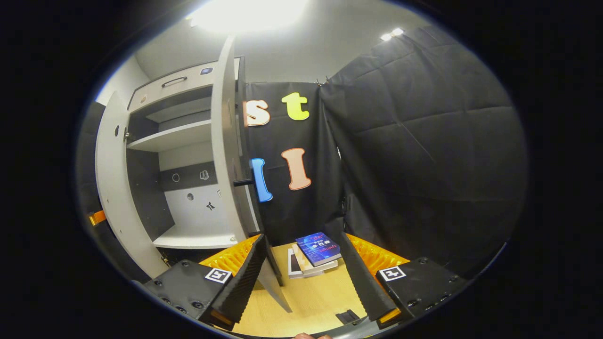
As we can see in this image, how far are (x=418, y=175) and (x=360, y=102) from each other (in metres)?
0.538

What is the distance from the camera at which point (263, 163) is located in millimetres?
921

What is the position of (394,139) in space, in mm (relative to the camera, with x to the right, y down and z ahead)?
(420, -176, 590)

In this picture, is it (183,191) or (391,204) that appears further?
(391,204)

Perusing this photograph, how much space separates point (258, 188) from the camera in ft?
2.940

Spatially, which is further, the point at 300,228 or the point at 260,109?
the point at 300,228

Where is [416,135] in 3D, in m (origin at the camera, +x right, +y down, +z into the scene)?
(0.472, -0.174, 0.479)

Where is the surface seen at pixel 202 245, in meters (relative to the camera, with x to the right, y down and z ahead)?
(-0.382, 0.313, 0.423)

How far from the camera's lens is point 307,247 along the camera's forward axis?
696 mm

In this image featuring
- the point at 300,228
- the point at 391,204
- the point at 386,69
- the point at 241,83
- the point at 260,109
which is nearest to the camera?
the point at 241,83

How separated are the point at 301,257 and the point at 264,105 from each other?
110.3 centimetres

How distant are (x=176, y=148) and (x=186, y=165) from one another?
102 millimetres

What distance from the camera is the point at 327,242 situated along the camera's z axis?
0.705 metres

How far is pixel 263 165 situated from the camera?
0.950 meters

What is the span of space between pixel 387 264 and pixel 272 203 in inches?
37.28

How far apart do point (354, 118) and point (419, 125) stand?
41.4cm

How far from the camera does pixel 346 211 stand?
1046mm

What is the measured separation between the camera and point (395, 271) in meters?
0.060

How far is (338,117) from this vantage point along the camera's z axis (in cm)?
93.8

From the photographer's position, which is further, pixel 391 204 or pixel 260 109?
pixel 260 109

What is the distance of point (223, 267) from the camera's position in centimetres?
7.7

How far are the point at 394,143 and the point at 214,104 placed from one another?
2.290 ft

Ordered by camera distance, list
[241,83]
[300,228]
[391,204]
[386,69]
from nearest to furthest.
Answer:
[241,83], [386,69], [391,204], [300,228]
